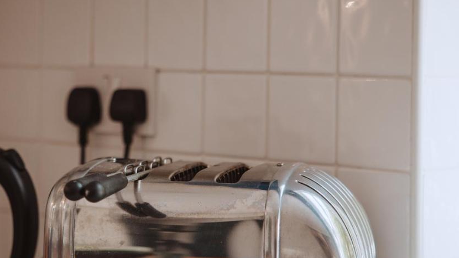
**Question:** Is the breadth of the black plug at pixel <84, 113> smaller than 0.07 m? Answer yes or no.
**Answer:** yes

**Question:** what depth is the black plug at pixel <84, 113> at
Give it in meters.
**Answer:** 1.60

